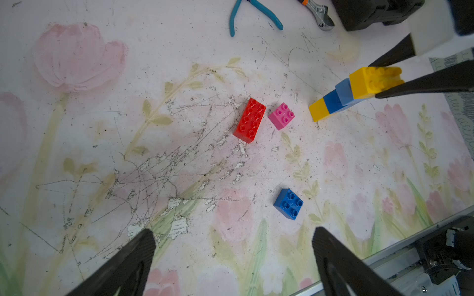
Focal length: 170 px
If the photo were a map with north at the top, would the pink brick at pixel <282, 115> be south of the dark blue square brick at pixel <288, 204>?
(A) yes
(B) no
(B)
Camera's-eye view: which sideways move, left or right, would carry the gripper clear of the pink brick at pixel <282, 115>?
(A) left
(B) right
(A)
Which way, right or left, would I slide the gripper in a photo edit to move it toward the pink brick at pixel <282, 115>?
(A) right
(B) left
(A)
